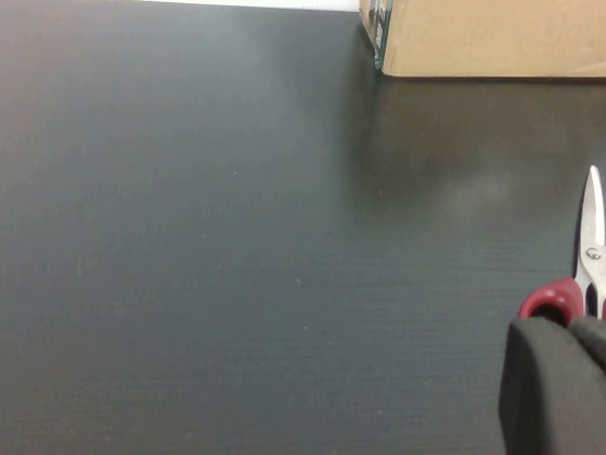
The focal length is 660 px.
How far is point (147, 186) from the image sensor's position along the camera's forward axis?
0.379 meters

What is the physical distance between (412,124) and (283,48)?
14.1cm

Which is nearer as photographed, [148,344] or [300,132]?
[148,344]

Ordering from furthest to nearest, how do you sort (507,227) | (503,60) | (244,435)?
(503,60)
(507,227)
(244,435)

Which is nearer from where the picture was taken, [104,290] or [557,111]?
[104,290]

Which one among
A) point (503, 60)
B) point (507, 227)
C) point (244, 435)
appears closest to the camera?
point (244, 435)

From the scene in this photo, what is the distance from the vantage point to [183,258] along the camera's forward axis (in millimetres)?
334

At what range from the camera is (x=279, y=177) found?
1.281 feet

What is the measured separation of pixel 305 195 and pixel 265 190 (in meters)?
0.024

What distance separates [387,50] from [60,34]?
26.0 centimetres

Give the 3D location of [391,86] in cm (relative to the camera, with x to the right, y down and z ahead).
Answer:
(6.5, -10.3, 48.1)

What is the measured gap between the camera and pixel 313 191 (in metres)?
0.380

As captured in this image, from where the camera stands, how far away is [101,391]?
0.273m

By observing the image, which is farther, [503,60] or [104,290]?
[503,60]

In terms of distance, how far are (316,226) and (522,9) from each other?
0.759 feet

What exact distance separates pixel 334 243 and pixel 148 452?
0.466ft

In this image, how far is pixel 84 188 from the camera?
0.376 metres

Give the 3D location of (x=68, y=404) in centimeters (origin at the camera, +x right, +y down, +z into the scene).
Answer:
(-9.4, 7.1, 26.8)

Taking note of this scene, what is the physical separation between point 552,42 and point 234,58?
234 millimetres

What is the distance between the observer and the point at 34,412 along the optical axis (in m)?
0.265

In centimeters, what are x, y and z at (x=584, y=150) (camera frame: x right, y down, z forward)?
(18.1, -5.0, 42.4)

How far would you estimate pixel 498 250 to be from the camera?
0.347 m

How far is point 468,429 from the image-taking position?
0.265 meters
